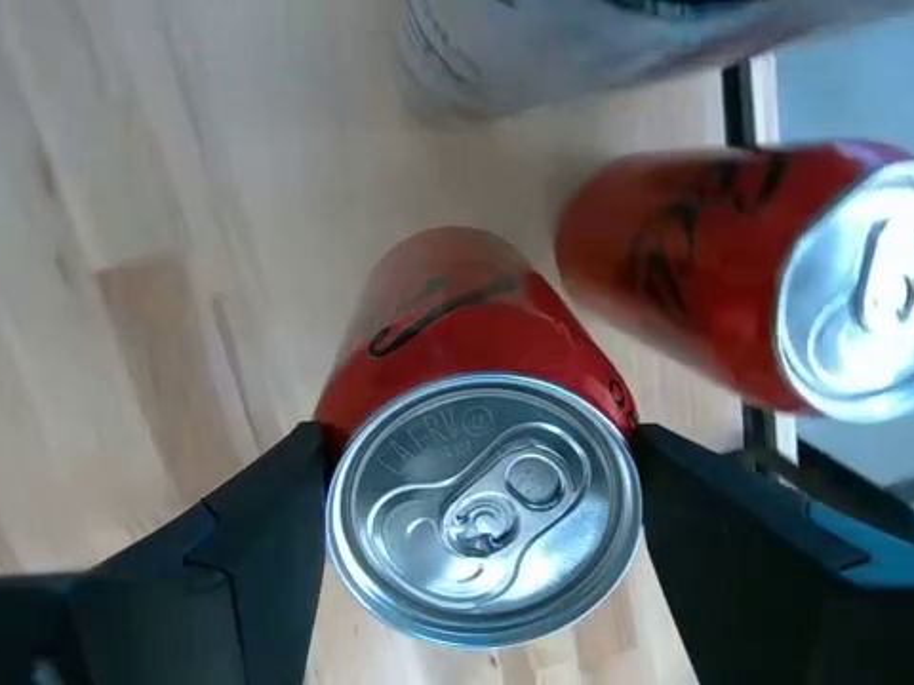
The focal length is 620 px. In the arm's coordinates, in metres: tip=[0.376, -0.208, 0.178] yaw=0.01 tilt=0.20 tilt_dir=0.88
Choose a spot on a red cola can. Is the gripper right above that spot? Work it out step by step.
Red cola can: at (796, 263)
Going straight down, the gripper lands at: (500, 447)
Gap right in the picture ~ 0.063 m
Gap up in the picture ~ 0.031 m
Picture right, in the arm's axes = (cos(yaw), sin(yaw)) = (cos(0.01), sin(0.01)) = (1.000, 0.010)
Picture up, in the arm's axes = (-sin(yaw), cos(yaw)) = (-0.010, 1.000)
Move = gap right * picture right + gap up * picture up = 0.063 * (1.000, 0.010) + 0.031 * (-0.010, 1.000) = (0.063, 0.032) m
Goal = tip + move = (0.376, -0.208) + (0.063, 0.032) = (0.439, -0.176) m
Length of the move = sqrt(0.063**2 + 0.032**2) = 0.071 m
Lined up (within 0.02 m)? 0.071 >= 0.02, so no
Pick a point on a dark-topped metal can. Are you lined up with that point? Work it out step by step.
Dark-topped metal can: at (475, 408)
Going straight down, the gripper lands at: (500, 447)
Gap right in the picture ~ -0.006 m
Gap up in the picture ~ 0.011 m
Picture right, in the arm's axes = (cos(yaw), sin(yaw)) = (cos(0.01), sin(0.01)) = (1.000, 0.010)
Picture up, in the arm's axes = (-sin(yaw), cos(yaw)) = (-0.010, 1.000)
Move = gap right * picture right + gap up * picture up = -0.006 * (1.000, 0.010) + 0.011 * (-0.010, 1.000) = (-0.006, 0.011) m
Goal = tip + move = (0.376, -0.208) + (-0.006, 0.011) = (0.370, -0.197) m
Length of the move = sqrt((-0.006)**2 + 0.011**2) = 0.013 m
Lined up (within 0.02 m)? 0.013 < 0.02, so yes
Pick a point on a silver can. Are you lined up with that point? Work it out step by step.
Silver can: at (484, 529)
Going straight down, the gripper lands at: (500, 447)
Gap right in the picture ~ -0.004 m
Gap up in the picture ~ -0.012 m
Picture right, in the arm's axes = (cos(yaw), sin(yaw)) = (cos(0.01), sin(0.01)) = (1.000, 0.010)
Picture up, in the arm's axes = (-sin(yaw), cos(yaw)) = (-0.010, 1.000)
Move = gap right * picture right + gap up * picture up = -0.004 * (1.000, 0.010) + (-0.012) * (-0.010, 1.000) = (-0.004, -0.012) m
Goal = tip + move = (0.376, -0.208) + (-0.004, -0.012) = (0.372, -0.220) m
Length of the move = sqrt((-0.004)**2 + (-0.012)**2) = 0.013 m
Lined up (within 0.02 m)? 0.013 < 0.02, so yes
